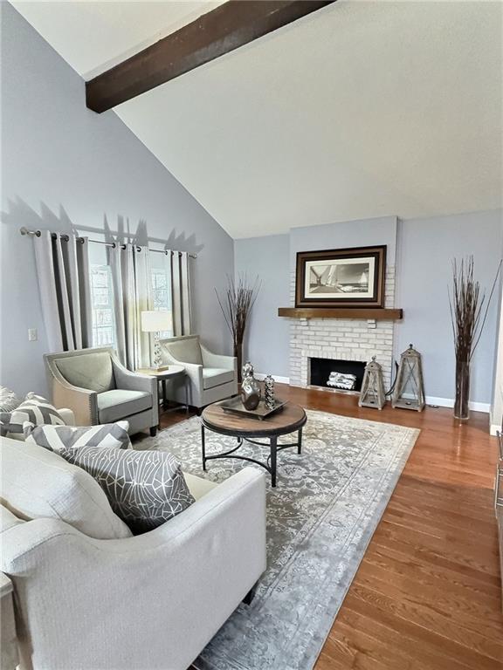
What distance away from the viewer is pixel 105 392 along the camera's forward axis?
11.9 ft

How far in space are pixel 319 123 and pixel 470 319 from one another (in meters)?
2.59

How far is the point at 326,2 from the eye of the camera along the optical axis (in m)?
2.34

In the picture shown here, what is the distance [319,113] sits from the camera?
3365 mm

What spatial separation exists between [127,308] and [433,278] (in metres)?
3.70

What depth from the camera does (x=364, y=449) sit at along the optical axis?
3191mm

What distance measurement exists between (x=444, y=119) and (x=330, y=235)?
6.70ft

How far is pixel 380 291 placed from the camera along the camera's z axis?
4637 millimetres

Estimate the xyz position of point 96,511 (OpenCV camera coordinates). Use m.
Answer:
(-0.45, 0.51, 1.04)

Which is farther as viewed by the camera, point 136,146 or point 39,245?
point 136,146

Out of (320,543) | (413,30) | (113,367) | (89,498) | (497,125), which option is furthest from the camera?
(113,367)

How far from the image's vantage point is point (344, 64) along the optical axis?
2.87 meters

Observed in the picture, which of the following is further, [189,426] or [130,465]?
[189,426]

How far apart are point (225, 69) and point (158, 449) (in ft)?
11.4

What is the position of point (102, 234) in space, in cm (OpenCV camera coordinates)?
(-166, -112, 399)

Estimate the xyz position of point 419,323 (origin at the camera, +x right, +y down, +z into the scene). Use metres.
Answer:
(2.13, -0.15, 4.54)

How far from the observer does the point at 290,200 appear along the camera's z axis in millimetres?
4691

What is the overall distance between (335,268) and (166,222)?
2.36 metres

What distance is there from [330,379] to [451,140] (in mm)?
3213

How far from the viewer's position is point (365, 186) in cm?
410

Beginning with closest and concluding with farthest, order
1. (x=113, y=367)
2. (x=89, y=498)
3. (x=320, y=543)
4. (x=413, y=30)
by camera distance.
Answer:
1. (x=89, y=498)
2. (x=320, y=543)
3. (x=413, y=30)
4. (x=113, y=367)

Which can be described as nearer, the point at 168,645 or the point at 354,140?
the point at 168,645

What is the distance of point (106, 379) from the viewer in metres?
3.69
